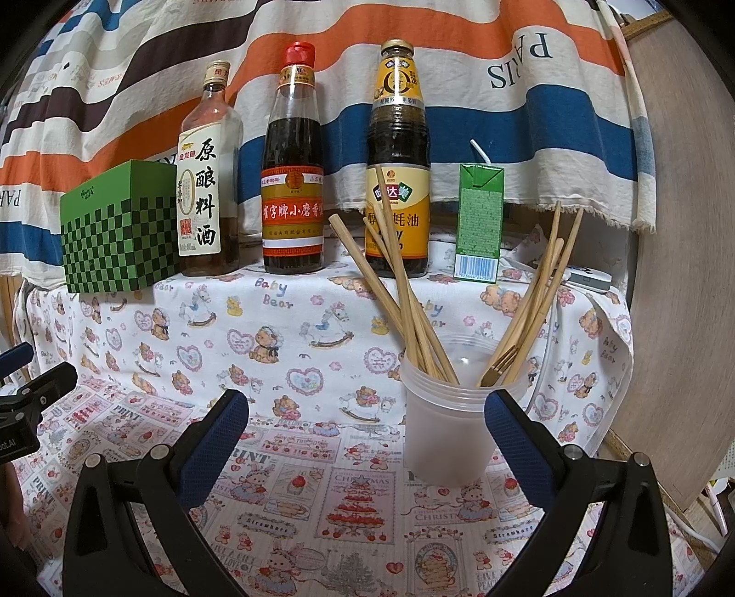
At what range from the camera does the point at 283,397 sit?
0.269 m

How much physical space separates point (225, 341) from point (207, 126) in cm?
22.5

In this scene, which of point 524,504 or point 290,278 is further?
point 290,278

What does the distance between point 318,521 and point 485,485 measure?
0.136m

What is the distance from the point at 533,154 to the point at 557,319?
0.536ft

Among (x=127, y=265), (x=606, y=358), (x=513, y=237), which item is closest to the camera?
(x=127, y=265)

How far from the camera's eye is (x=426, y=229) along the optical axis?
241mm

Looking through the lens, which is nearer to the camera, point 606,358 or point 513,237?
point 606,358

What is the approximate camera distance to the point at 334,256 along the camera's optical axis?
1.071 feet

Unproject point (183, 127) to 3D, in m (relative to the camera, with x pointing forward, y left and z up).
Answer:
(0.210, 0.202, 0.199)

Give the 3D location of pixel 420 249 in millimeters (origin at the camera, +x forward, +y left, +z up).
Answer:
(244, -47, 53)

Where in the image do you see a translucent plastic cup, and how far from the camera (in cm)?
[448,427], 17.2 cm

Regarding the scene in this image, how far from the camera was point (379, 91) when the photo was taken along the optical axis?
20.3 centimetres

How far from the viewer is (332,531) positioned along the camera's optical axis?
15.1 centimetres

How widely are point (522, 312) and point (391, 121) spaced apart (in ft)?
0.652

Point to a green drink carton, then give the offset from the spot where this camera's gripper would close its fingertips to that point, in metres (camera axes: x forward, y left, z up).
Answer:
(479, 225), offset (0.100, -0.098, 0.111)

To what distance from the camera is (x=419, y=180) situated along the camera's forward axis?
22.2 centimetres

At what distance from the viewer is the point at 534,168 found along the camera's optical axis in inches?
8.20

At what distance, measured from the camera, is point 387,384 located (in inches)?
10.29

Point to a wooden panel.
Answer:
(680, 276)
